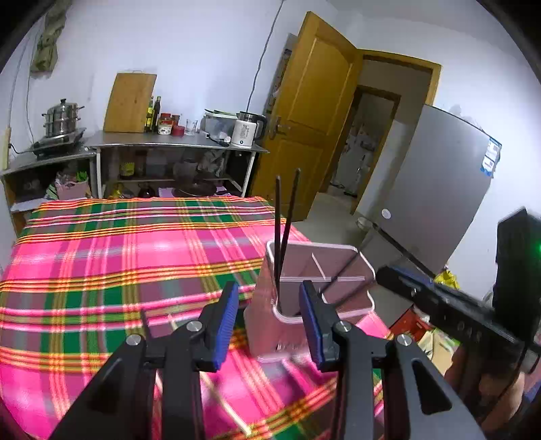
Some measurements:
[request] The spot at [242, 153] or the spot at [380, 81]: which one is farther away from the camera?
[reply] Probably the spot at [380, 81].
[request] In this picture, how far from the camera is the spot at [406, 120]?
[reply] 199 cm, roughly.
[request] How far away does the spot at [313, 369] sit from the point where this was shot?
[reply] Around 25 cm.
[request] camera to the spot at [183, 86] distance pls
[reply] Its depth is about 115 cm.
